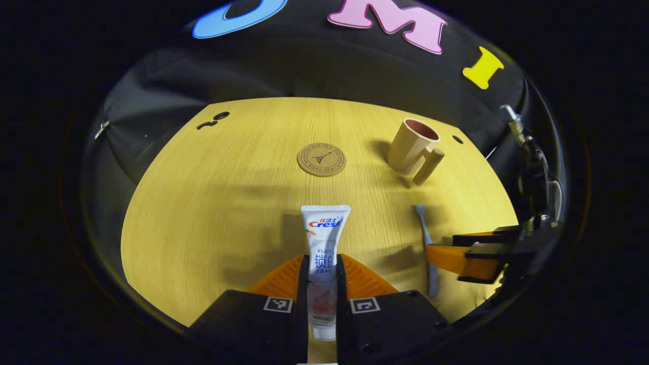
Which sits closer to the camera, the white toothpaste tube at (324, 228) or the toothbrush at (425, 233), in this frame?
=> The white toothpaste tube.
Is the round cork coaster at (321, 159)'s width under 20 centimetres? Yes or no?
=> Yes.
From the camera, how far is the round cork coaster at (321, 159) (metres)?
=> Approximately 0.297 metres.
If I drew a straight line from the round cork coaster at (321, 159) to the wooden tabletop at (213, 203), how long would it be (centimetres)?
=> Approximately 20.8 centimetres.
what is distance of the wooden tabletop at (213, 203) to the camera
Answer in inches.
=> That's 8.3 inches.
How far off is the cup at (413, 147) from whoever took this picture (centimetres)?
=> It's 24.5 centimetres away.
